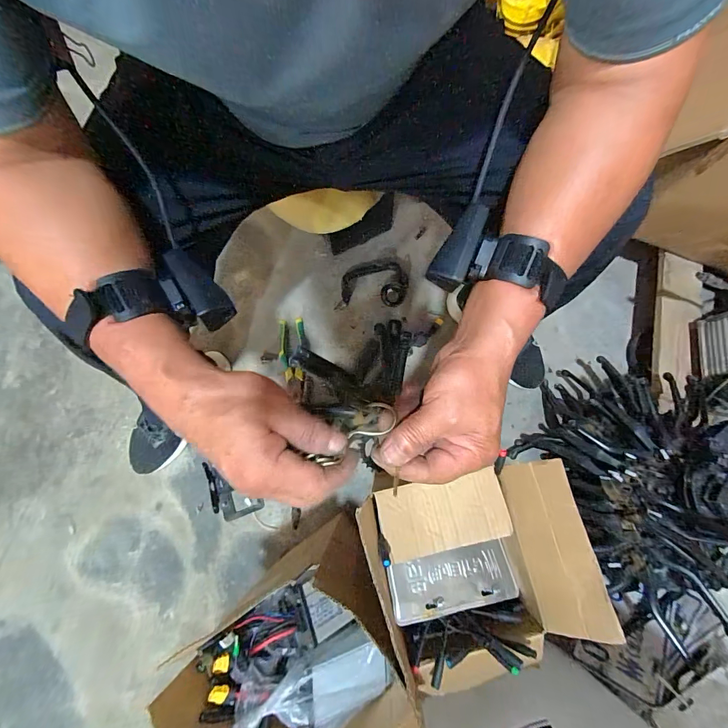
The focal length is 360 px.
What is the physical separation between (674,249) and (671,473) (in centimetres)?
42.7

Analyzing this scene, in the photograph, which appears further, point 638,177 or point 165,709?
point 165,709

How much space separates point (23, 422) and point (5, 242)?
27.99 inches

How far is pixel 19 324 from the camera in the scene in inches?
31.23

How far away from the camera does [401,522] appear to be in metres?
0.433

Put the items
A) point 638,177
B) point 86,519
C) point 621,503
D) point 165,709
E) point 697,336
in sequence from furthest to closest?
point 86,519 > point 697,336 > point 621,503 > point 165,709 > point 638,177

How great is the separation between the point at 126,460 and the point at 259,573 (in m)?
0.350

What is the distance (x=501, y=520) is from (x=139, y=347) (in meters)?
0.413

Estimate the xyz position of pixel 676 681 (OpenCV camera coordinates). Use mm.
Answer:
(461, 466, 525)

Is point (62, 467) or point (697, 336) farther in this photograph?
point (62, 467)

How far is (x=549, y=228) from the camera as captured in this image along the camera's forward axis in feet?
0.851

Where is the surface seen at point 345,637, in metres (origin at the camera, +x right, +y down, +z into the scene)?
(-0.021, 0.340, 0.459)

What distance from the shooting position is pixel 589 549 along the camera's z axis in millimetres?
372

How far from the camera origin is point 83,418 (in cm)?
76.1

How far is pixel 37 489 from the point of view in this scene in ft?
2.398

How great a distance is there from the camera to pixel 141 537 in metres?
0.708

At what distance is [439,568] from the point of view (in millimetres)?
436

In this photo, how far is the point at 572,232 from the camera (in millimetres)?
258

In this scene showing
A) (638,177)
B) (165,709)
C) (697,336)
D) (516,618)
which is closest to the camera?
(638,177)

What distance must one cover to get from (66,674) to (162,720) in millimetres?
534

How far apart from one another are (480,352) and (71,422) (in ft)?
2.810

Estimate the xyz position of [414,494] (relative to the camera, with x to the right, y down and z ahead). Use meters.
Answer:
(0.064, 0.160, 0.446)

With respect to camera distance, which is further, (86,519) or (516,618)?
(86,519)
